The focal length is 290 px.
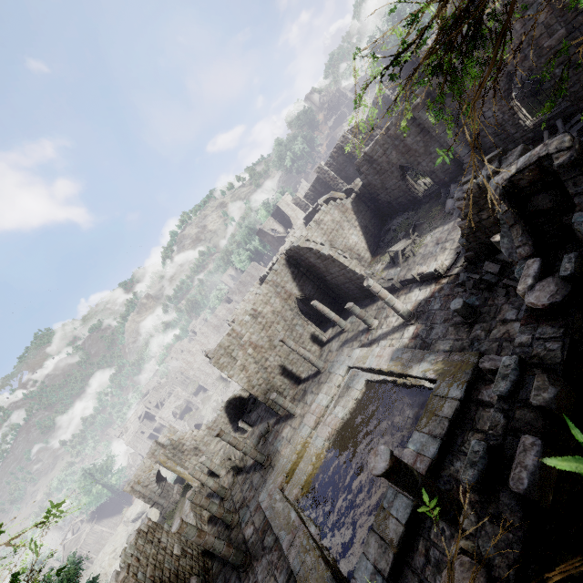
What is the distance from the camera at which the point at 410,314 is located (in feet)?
49.2

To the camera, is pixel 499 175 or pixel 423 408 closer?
pixel 499 175

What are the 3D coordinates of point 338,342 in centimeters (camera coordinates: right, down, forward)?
(346, 380, 2152)

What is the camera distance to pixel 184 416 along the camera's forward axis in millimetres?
67750

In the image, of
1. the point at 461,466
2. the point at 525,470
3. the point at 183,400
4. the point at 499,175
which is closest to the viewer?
the point at 525,470

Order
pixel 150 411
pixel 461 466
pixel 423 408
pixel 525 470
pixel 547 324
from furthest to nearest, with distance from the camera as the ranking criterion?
pixel 150 411
pixel 423 408
pixel 461 466
pixel 547 324
pixel 525 470

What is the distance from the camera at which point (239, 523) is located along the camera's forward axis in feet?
55.0

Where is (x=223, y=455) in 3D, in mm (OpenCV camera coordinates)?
(-6042, 14558, 25953)

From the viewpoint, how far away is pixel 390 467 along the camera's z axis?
18.6ft

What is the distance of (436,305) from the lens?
14.4 m

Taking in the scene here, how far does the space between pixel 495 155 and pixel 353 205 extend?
58.7 ft

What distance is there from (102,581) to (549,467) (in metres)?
78.0

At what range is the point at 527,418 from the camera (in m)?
3.66

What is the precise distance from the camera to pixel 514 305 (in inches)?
421

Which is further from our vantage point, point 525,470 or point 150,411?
point 150,411

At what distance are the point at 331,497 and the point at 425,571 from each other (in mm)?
5589

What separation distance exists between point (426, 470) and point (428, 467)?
3.9 inches

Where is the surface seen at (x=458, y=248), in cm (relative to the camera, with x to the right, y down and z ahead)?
(926, -240, 1614)

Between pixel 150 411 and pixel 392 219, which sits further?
pixel 150 411

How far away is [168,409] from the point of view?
2504 inches

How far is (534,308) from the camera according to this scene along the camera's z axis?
14.2 feet

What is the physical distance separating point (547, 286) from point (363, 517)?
412 inches

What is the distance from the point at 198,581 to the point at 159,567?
5749 mm
